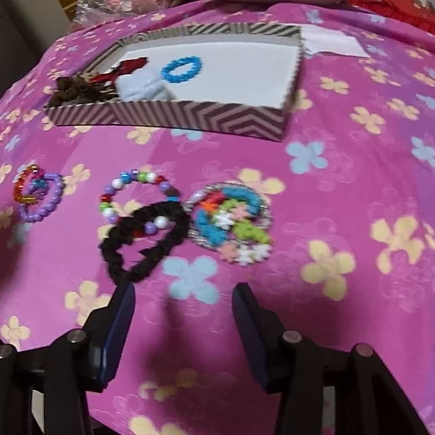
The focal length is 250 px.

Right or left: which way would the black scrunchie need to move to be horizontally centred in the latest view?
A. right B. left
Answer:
A
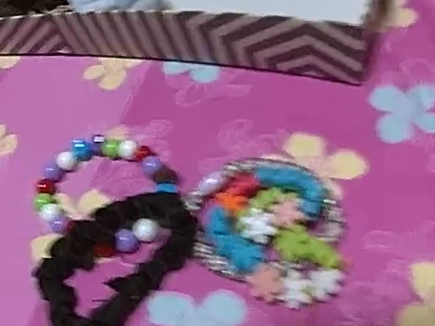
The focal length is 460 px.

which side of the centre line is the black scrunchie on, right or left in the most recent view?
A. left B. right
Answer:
A
